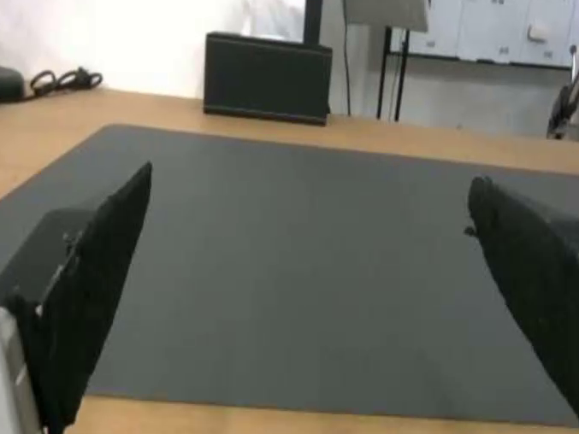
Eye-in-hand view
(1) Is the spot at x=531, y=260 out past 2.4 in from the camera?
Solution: yes
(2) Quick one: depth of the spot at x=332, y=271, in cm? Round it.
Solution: 29 cm
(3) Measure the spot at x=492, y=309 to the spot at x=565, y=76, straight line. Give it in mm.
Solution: 3511 mm
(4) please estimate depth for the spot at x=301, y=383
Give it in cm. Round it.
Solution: 20 cm
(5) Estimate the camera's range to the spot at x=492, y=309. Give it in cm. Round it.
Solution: 27 cm
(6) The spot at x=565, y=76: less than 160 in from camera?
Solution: yes
